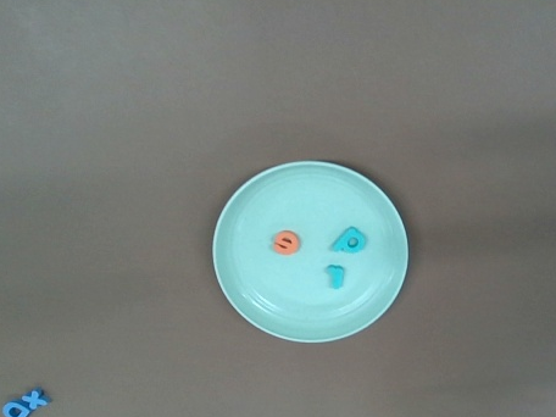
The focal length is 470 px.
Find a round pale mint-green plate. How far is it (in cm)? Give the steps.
Pixel: (255, 305)
Opposite edges: (212, 251), (409, 251)
Size in pixels = 409 - 212 = 197 px
Physical size ≈ 19.9 cm
Depth = focal length × physical size / size in pixels = 470 × 19.9 / 197 = 47.5 cm
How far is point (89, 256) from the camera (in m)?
0.511
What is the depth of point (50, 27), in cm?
42.2
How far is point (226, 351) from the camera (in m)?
0.558
